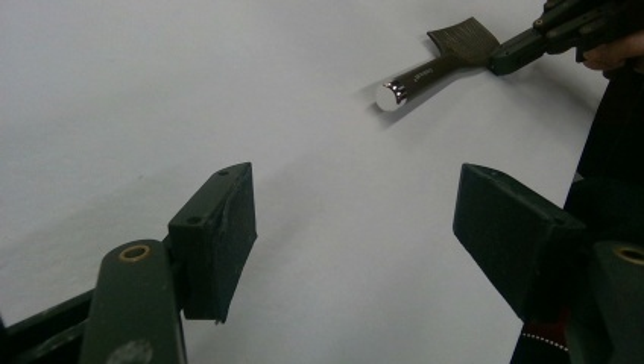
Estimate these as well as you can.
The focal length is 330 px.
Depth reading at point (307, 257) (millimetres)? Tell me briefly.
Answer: Roughly 155 millimeters.
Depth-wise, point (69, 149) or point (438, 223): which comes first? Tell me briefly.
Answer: That would be point (69, 149).
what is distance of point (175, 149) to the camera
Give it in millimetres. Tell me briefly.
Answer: About 153 millimeters from the camera.
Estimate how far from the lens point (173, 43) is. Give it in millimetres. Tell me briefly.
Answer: Looks like 182 millimeters.
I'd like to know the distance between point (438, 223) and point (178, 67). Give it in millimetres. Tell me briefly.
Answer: Just about 171 millimeters.
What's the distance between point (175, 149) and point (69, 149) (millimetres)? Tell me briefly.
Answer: Roughly 41 millimeters in a straight line.
